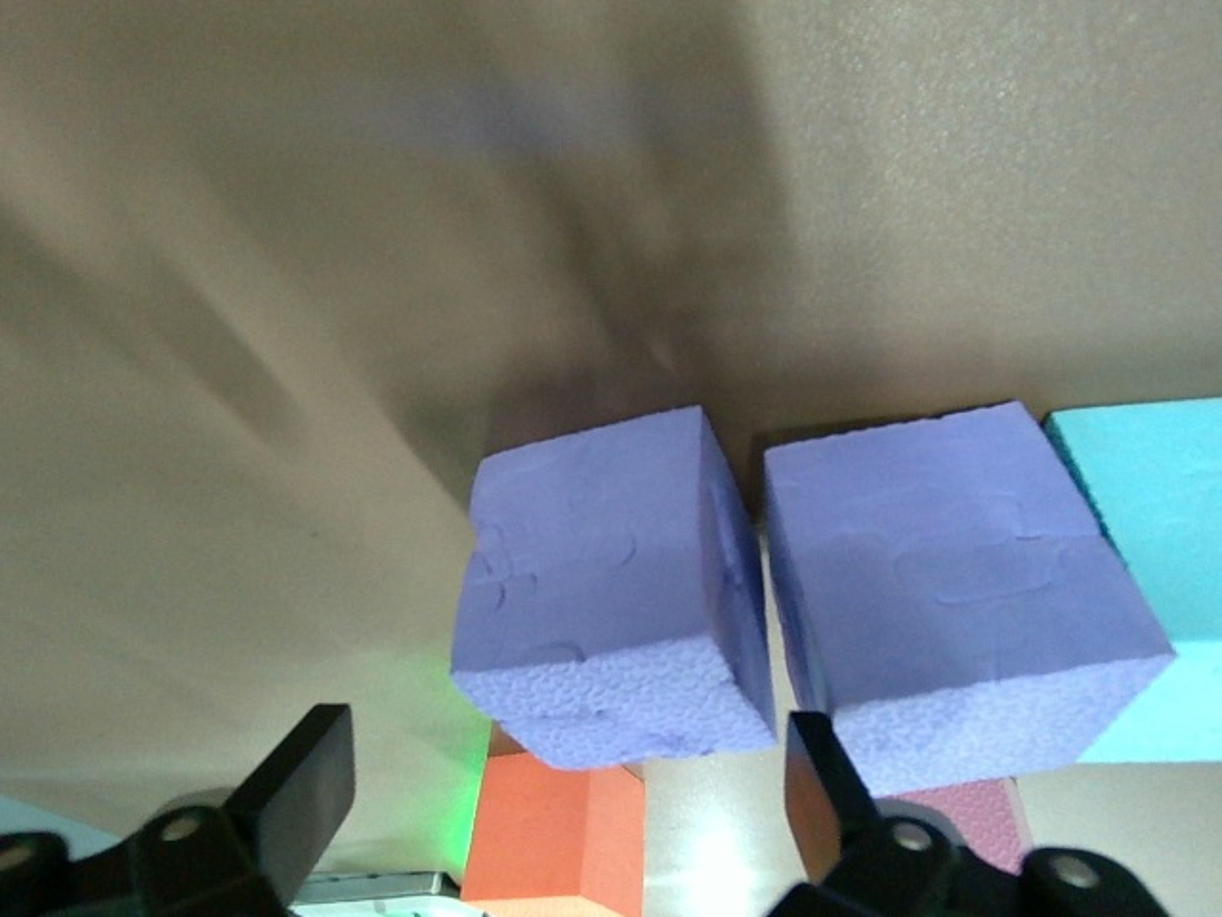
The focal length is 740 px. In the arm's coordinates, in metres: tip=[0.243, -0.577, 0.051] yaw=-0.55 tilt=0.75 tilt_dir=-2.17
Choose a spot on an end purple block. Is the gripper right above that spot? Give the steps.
End purple block: at (611, 583)
Spot straight below the gripper: (571, 733)
Offset right in the picture ≈ 0.010 m
Offset up in the picture ≈ 0.038 m
Picture right, in the arm's axes = (cos(yaw), sin(yaw)) = (cos(-0.55), sin(-0.55)) = (0.853, -0.523)
Picture up, in the arm's axes = (-sin(yaw), cos(yaw)) = (0.523, 0.853)
Move = offset right · picture right + offset up · picture up = 0.010 · (0.853, -0.523) + 0.038 · (0.523, 0.853) = (0.028, 0.027) m
Goal = tip + move = (0.243, -0.577) + (0.028, 0.027) = (0.271, -0.550) m
Length of the move = √(0.028² + 0.027²) = 0.039 m
Lined up (within 0.02 m)? 0.039 ≥ 0.02, so no
